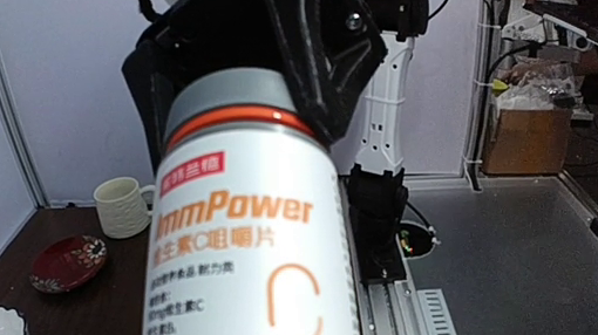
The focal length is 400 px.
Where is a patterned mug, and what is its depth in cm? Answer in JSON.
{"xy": [123, 211], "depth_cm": 70.4}
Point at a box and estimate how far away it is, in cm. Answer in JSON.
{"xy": [527, 141], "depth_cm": 70.1}
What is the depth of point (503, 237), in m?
0.601
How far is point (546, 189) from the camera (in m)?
0.699
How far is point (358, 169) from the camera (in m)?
0.550
